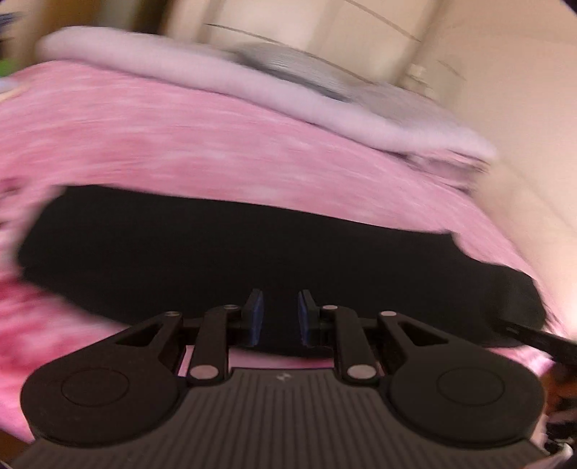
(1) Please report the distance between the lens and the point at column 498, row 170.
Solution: The point at column 498, row 170 sits about 88 cm away.
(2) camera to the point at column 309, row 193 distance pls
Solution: Roughly 44 cm from the viewpoint.
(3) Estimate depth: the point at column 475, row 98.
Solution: It's roughly 112 cm from the lens.
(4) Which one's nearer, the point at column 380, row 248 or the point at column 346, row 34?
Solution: That's the point at column 380, row 248.
